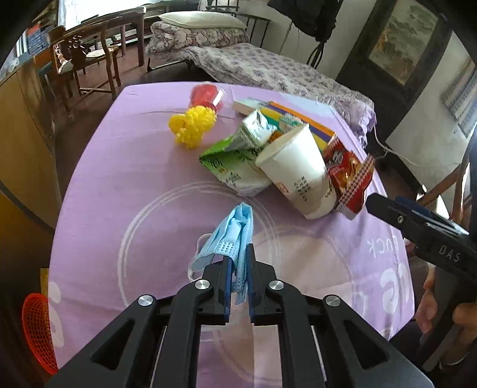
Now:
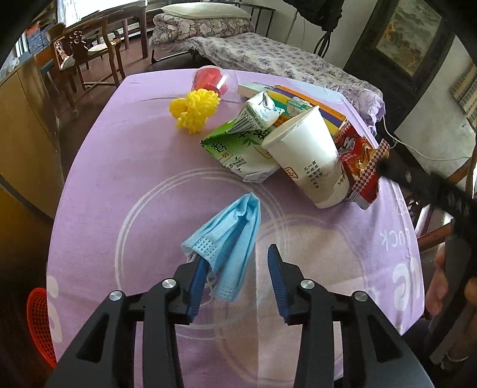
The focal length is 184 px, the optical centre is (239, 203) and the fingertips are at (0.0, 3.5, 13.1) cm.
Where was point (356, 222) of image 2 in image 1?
[344, 232]
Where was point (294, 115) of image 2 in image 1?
[286, 131]
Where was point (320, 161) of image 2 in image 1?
[309, 177]
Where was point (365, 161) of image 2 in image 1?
[352, 174]
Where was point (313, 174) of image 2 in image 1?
[302, 189]
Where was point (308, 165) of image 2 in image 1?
[297, 181]
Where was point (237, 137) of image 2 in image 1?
[232, 154]
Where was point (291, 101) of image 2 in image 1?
[283, 118]
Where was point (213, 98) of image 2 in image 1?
[210, 116]
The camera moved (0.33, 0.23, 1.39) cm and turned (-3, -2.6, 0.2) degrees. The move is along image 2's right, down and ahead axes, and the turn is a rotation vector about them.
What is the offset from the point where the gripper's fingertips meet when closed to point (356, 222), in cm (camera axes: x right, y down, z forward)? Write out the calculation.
Match in image 1: (344, 232)
Lens distortion: too large to triangulate
Depth by eye ≈ 17.3 cm
Right of the camera ≈ 13.0 cm
Down from the camera ≈ 2.2 cm
Offset = (right, down, depth) - fingertips = (13.0, 2.2, 17.3) - (0.0, 3.5, 13.1) = (13.0, -1.3, 4.2) cm
Would closing now pinch that exact spot? no
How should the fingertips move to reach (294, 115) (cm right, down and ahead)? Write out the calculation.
Match in image 1: (286, 131)
Lens distortion: too large to triangulate
Depth by eye ≈ 19.9 cm
Right of the camera ≈ 6.7 cm
Down from the camera ≈ -10.8 cm
Offset = (right, down, depth) - fingertips = (6.7, -10.8, 19.9) - (0.0, 3.5, 13.1) = (6.7, -14.3, 6.8) cm
Would closing now pinch that exact spot? no
